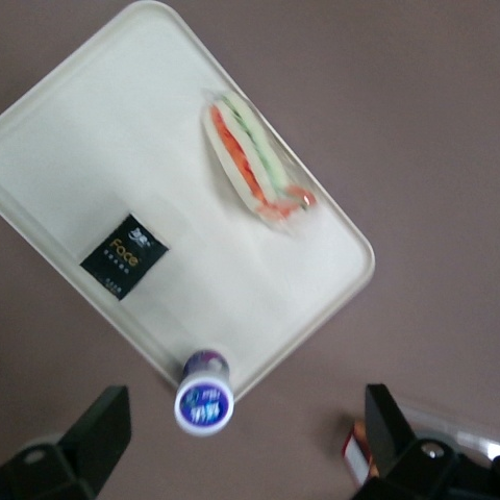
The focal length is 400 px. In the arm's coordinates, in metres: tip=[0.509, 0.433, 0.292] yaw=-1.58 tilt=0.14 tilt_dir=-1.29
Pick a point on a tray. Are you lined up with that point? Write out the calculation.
Tray: pixel (64, 156)
Spot straight below the gripper: (232, 276)
Offset right in the image ≈ -0.169 m
Offset up in the image ≈ 0.130 m
Image right, in the arm's axes = (cos(yaw), sin(yaw)) = (cos(-1.58), sin(-1.58)) = (-0.009, -1.000)
Image up, in the arm's axes = (-sin(yaw), cos(yaw)) = (1.000, -0.009)
Move = offset right × image right + offset up × image up = -0.169 × (-0.009, -1.000) + 0.130 × (1.000, -0.009) = (0.132, 0.168) m
New position = tip + move = (0.509, 0.433) + (0.132, 0.168) = (0.641, 0.601) m
Distance to move = √(0.132² + 0.168²) = 0.214 m
Lined up (within 0.02 m)? 0.214 ≥ 0.02, so no
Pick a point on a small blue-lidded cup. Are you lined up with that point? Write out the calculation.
Small blue-lidded cup: pixel (206, 402)
Spot straight below the gripper: (232, 276)
Offset right in the image ≈ -0.028 m
Offset up in the image ≈ -0.105 m
Image right, in the arm's axes = (cos(yaw), sin(yaw)) = (cos(-1.58), sin(-1.58)) = (-0.009, -1.000)
Image up, in the arm's axes = (-sin(yaw), cos(yaw)) = (1.000, -0.009)
Move = offset right × image right + offset up × image up = -0.028 × (-0.009, -1.000) + (-0.105) × (1.000, -0.009) = (-0.105, 0.029) m
New position = tip + move = (0.509, 0.433) + (-0.105, 0.029) = (0.404, 0.462) m
Distance to move = √((-0.105)² + 0.029²) = 0.109 m
Lined up (within 0.02 m)? 0.109 ≥ 0.02, so no
